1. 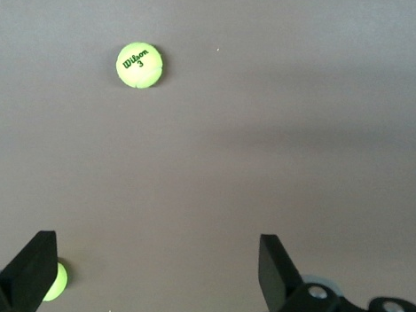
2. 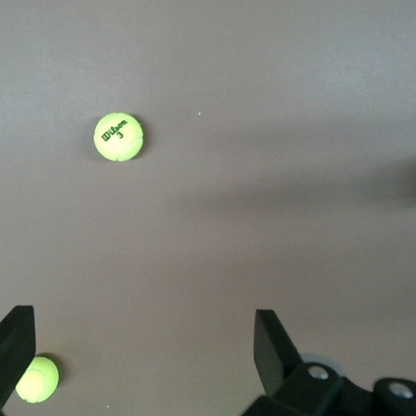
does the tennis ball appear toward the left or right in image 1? left
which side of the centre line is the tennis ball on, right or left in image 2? left
